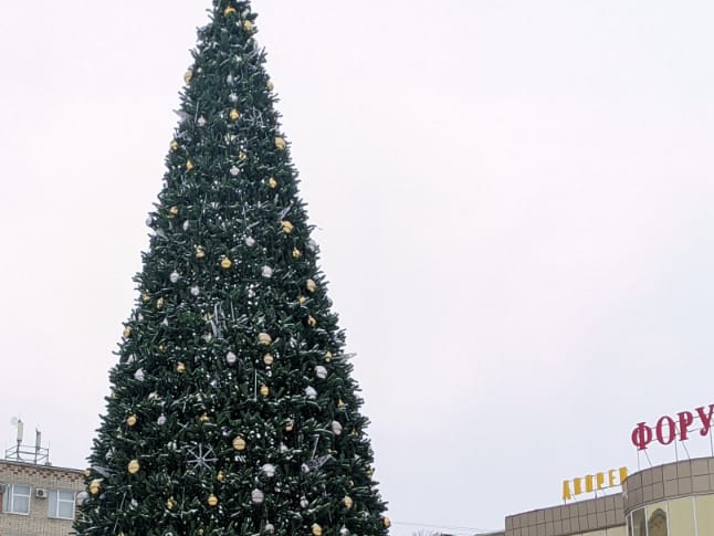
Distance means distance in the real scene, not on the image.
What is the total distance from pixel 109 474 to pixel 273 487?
2.33 m

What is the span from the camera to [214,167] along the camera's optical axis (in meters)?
17.2

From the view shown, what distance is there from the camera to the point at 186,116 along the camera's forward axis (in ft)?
58.6

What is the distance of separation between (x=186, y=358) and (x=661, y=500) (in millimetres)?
29651

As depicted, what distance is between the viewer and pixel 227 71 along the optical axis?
59.0 ft

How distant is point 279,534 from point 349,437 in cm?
195

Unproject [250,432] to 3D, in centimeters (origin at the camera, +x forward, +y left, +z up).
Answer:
(1514, 139, -213)

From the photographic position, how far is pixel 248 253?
1660 cm

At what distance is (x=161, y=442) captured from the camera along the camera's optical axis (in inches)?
604

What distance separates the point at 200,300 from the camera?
16.3 metres

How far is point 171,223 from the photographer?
17003 mm

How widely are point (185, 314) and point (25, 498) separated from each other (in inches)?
1747

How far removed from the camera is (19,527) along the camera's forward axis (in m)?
56.1

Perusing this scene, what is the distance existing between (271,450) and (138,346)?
8.35 ft

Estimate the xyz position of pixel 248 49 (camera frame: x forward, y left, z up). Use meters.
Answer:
(18.28, 1.67, 3.28)

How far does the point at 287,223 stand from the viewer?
16881 mm

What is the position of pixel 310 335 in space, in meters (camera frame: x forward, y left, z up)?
(16.29, 0.65, -0.93)

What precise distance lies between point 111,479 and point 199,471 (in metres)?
1.36
